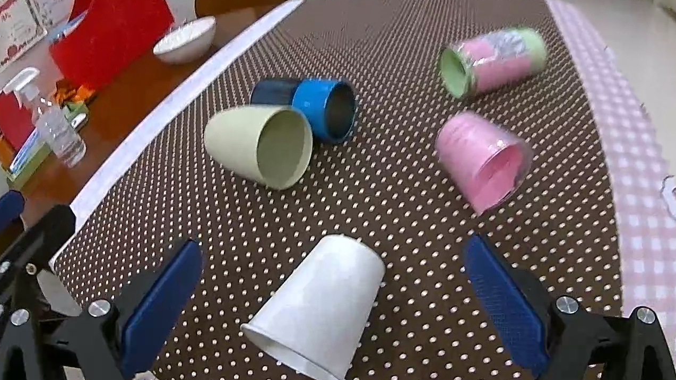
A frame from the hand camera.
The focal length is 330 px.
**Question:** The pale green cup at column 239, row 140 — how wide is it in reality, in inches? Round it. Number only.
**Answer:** 3

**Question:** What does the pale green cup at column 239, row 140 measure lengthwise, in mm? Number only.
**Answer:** 115

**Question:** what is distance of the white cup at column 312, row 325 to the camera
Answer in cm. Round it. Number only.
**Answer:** 16

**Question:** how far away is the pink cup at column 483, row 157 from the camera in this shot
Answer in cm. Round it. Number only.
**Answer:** 22

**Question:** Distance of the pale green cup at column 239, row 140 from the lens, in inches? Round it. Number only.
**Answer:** 12

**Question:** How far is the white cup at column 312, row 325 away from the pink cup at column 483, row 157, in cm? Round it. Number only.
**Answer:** 17

